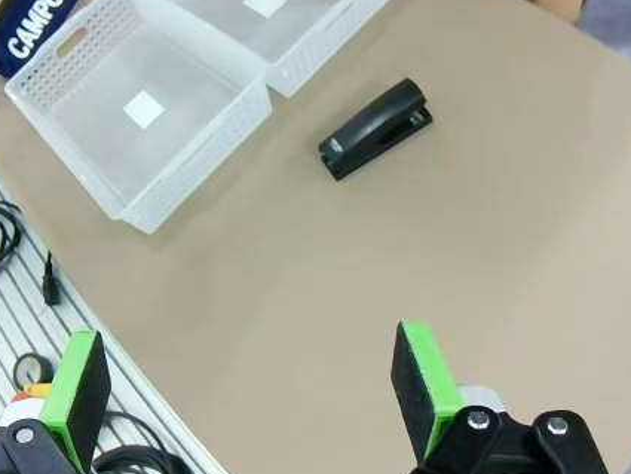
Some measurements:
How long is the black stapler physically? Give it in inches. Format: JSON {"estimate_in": 4.6}
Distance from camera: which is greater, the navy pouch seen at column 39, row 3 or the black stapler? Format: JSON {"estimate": "navy pouch"}
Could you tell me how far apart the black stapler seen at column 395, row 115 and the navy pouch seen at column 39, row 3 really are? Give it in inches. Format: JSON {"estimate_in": 22.4}
